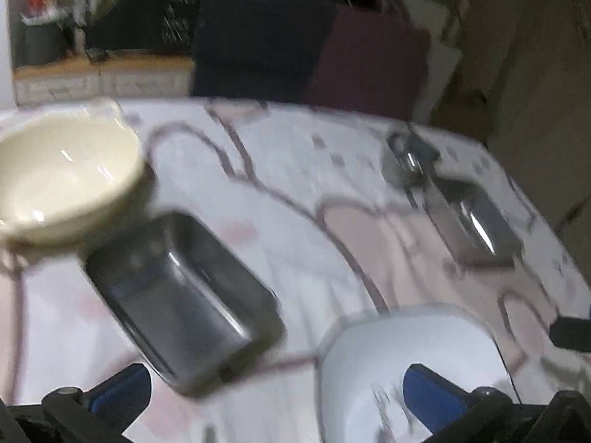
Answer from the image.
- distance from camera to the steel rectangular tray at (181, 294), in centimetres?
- Its depth is about 31.9 centimetres.
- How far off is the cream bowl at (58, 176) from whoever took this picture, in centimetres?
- It's about 37.1 centimetres away.
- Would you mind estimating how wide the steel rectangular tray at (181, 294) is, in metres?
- Close to 0.144 metres.
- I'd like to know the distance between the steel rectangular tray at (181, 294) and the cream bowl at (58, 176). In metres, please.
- Best guess: 0.216 metres.
